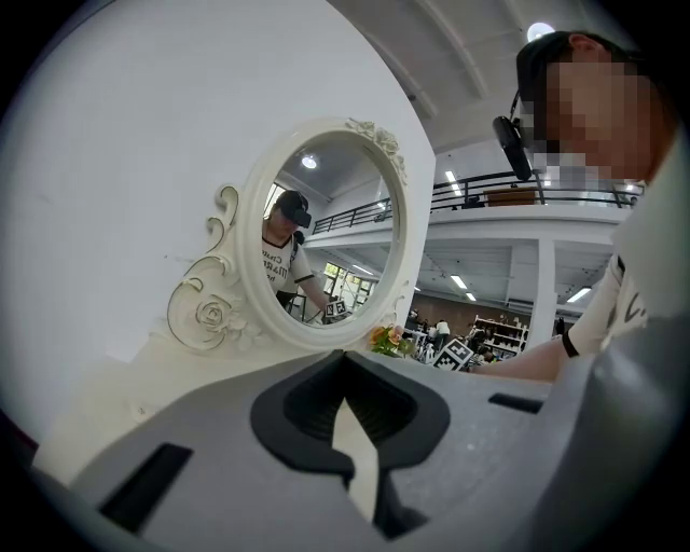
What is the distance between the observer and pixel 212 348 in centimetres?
24.1

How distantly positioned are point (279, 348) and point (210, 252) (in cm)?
24.1

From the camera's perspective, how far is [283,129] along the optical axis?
0.910 ft

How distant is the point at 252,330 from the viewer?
287mm

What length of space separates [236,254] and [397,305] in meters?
0.523

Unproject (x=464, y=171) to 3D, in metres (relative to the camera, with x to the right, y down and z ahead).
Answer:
(3.328, -2.711, 3.414)

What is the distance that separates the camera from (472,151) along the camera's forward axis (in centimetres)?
277.8

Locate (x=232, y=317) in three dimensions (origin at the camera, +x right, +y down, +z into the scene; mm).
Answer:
(-207, 89, 261)

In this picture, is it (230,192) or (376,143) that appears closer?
(230,192)

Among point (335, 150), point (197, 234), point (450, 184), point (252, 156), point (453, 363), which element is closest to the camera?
point (197, 234)

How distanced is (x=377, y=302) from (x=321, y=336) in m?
0.220

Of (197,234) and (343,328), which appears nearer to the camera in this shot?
(197,234)

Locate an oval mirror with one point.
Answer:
(323, 231)

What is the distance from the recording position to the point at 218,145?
0.686 feet

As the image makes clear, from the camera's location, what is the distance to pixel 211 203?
22.4cm

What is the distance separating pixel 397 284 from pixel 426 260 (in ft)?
12.529

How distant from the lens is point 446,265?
12.316 ft

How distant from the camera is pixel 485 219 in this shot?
1847 millimetres
